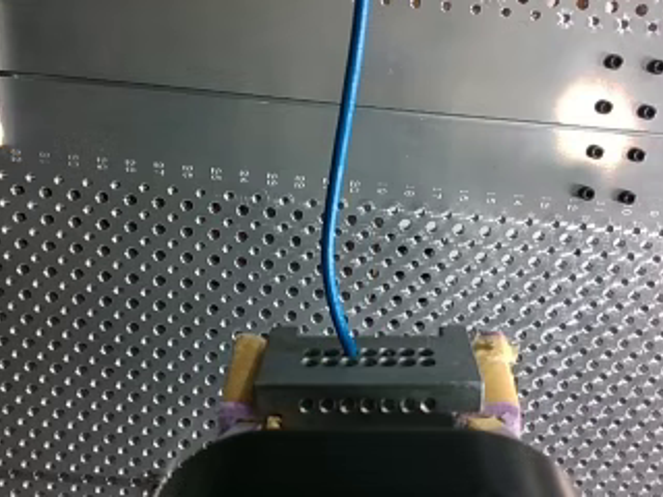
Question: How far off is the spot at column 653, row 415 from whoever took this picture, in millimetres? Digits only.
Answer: 493

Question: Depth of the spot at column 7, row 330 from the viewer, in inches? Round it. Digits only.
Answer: 19

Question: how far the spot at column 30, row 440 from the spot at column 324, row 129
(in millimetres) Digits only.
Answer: 345

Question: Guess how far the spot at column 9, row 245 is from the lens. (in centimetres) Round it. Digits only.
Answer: 47

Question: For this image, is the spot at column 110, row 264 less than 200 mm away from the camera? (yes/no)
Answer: no

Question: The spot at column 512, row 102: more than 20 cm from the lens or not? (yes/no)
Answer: yes

